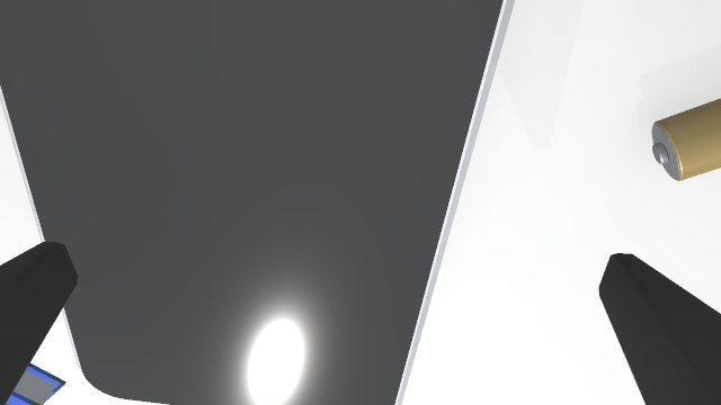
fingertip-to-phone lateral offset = 16 millimetres left
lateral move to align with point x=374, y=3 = 6 millimetres right
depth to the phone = 88 millimetres
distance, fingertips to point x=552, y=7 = 52 millimetres
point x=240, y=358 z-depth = 114 millimetres
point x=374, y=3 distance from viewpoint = 71 millimetres
